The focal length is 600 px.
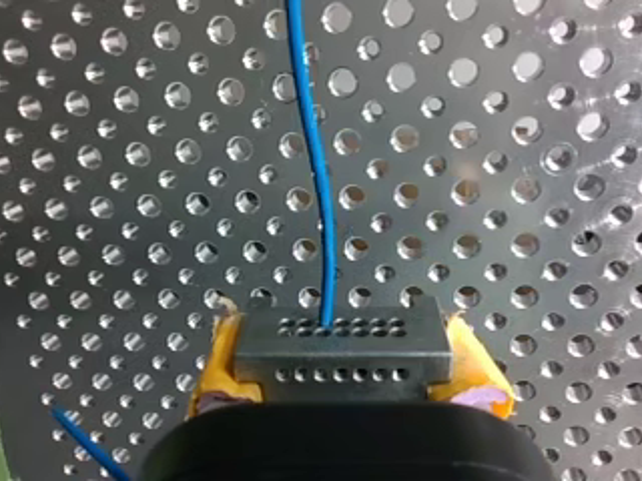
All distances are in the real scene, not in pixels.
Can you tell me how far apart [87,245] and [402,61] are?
145 mm

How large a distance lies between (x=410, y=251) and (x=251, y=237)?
0.061 metres

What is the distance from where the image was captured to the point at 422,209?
0.216m

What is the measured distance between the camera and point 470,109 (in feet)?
0.660

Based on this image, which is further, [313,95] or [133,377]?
[133,377]

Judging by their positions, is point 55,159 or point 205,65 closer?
point 205,65

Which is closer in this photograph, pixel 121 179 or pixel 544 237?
pixel 544 237

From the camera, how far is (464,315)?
227mm

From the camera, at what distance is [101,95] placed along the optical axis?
0.225 metres

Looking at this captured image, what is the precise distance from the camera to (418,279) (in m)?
0.226

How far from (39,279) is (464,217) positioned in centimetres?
17.8

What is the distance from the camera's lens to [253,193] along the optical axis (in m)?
0.227

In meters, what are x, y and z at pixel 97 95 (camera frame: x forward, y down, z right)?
(0.225, -0.053, -0.082)

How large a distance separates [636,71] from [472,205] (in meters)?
0.065

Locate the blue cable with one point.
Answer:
(313, 161)

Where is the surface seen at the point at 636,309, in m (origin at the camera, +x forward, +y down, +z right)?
(0.213, 0.025, 0.113)

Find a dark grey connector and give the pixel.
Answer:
[344,337]

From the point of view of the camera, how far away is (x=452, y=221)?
0.707 ft

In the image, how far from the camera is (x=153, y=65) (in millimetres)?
217
